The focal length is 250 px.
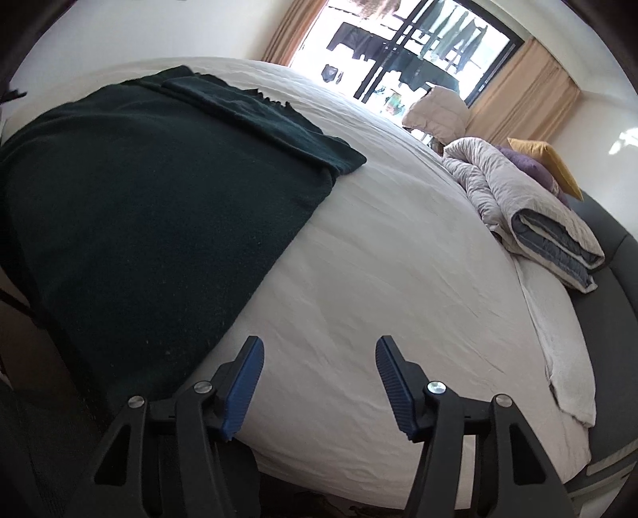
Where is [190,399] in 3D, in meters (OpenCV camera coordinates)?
(-0.044, 0.042, 0.065)

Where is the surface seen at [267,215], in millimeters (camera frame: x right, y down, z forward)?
(-46, -51, 201)

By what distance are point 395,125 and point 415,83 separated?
2.27m

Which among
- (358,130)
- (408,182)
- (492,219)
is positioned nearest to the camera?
(408,182)

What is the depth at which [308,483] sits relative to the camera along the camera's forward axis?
0.341 ft

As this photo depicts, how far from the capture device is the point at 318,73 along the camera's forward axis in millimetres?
2703

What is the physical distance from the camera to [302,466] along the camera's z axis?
0.354 feet

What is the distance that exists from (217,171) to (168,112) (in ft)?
0.55

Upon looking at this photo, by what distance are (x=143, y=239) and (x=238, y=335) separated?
0.306 ft

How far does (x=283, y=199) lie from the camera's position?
0.735 ft

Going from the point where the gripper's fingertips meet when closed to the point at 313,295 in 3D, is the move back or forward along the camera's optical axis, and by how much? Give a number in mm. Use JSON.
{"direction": "forward", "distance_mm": 55}

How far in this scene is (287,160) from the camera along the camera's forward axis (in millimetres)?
272

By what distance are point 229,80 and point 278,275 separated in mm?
620

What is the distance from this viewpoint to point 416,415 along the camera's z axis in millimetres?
66

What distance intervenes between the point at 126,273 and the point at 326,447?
16.2 cm

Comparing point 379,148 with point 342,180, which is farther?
point 379,148

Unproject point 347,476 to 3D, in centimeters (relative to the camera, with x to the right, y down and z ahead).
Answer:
(1.7, 12.6, 11.3)

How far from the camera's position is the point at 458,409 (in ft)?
0.20

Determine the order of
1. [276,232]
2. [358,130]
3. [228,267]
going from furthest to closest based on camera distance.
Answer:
[358,130], [276,232], [228,267]

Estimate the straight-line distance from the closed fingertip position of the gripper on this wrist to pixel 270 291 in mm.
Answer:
59

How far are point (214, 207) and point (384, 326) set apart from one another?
17.4cm

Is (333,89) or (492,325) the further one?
(333,89)

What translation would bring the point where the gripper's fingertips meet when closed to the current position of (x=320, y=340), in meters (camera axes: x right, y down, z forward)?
(-0.001, 0.009, 0.036)

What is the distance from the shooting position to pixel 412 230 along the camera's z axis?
1.116ft

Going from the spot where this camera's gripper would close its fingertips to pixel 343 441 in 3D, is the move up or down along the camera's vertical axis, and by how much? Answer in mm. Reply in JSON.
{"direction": "down", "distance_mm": 68}

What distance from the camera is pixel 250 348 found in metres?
0.10

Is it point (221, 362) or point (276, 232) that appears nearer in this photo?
point (221, 362)
